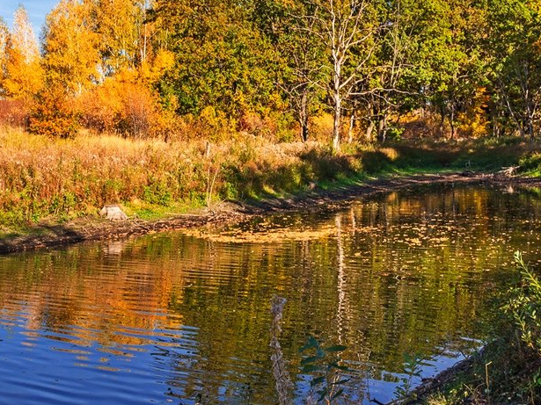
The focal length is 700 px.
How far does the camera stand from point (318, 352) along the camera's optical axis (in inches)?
149

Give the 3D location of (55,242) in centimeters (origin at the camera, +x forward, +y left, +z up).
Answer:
(2000, 600, -110)

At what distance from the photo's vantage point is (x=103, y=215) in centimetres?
2338

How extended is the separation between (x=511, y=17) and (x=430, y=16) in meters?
5.71

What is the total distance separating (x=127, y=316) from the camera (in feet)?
39.2

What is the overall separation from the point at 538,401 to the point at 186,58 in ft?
121

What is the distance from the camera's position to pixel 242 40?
4169 cm

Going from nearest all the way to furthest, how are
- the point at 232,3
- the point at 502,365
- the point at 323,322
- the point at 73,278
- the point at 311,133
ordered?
the point at 502,365 < the point at 323,322 < the point at 73,278 < the point at 232,3 < the point at 311,133

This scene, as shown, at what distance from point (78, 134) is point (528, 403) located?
34.2 meters

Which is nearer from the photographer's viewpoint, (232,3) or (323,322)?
(323,322)

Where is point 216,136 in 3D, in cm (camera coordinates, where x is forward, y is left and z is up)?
(4007, 304, 377)

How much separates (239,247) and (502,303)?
11774mm

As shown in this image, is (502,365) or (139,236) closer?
(502,365)

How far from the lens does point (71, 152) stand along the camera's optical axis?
84.9 feet

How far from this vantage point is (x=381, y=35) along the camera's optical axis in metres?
49.5

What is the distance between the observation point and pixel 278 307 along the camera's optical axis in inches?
131

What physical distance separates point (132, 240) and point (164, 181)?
19.6 ft

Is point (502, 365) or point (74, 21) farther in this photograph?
point (74, 21)

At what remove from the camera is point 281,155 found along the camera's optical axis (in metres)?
35.1

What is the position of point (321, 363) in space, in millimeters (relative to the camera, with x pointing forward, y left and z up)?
(8037, -581, -1818)

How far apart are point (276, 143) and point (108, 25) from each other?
31.6m

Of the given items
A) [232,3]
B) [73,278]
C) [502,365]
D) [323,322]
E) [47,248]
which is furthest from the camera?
[232,3]

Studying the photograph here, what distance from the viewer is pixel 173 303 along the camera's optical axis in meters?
12.8
